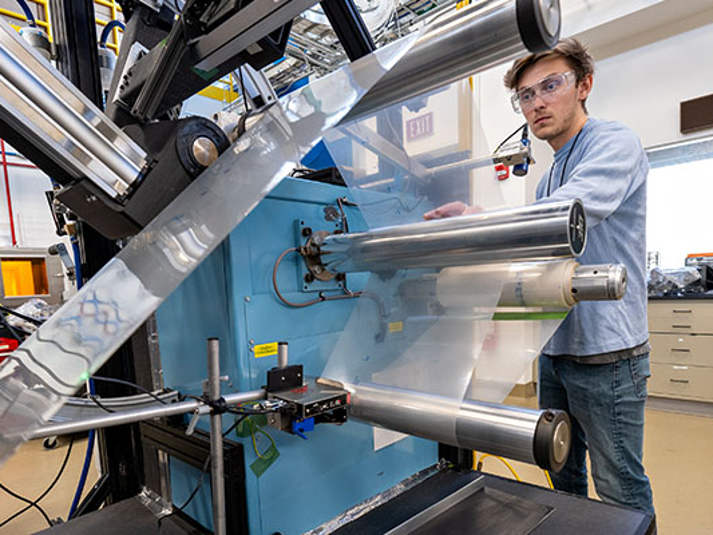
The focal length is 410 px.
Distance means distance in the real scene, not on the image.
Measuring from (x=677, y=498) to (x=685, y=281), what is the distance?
76.7 inches

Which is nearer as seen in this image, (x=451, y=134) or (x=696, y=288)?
(x=451, y=134)

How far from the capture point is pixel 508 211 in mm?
747

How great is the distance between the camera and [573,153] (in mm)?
1150

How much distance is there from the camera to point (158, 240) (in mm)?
544

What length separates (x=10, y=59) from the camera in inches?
18.2

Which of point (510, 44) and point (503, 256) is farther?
point (503, 256)

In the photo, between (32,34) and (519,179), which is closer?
(32,34)

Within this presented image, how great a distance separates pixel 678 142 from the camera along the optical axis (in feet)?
11.2

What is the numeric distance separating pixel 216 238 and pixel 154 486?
74cm

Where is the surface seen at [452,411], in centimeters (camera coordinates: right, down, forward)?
(14, 22, 66)

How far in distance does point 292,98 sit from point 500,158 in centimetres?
70

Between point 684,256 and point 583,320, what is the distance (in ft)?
11.2

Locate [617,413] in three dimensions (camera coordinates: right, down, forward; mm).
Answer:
(602, 347, 1084)

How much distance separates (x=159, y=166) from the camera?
23.3 inches

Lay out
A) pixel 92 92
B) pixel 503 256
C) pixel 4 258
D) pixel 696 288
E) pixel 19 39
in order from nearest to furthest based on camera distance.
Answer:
pixel 19 39 < pixel 503 256 < pixel 92 92 < pixel 4 258 < pixel 696 288

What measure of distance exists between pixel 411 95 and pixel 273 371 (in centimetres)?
52

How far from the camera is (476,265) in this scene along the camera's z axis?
892 millimetres

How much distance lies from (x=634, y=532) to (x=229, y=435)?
2.48ft

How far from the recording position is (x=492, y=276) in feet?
2.94

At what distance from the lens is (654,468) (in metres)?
2.24

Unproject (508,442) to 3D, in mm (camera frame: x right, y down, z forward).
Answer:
(209, 249, 627)

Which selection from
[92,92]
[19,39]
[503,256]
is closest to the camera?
[19,39]
